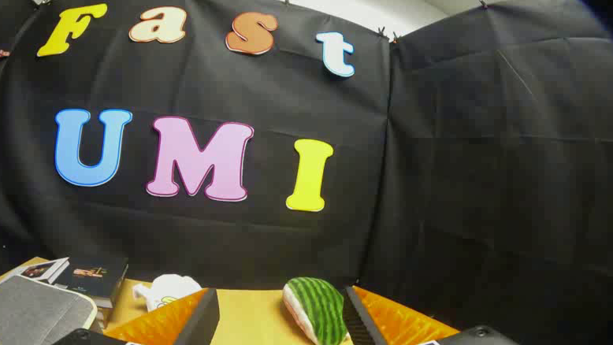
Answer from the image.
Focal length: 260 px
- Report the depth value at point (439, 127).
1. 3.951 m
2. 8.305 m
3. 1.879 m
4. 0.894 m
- 4
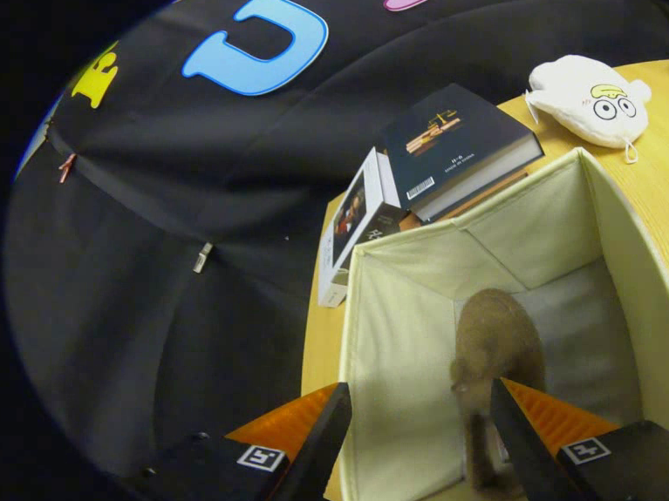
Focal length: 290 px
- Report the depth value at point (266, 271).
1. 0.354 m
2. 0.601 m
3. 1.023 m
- 3
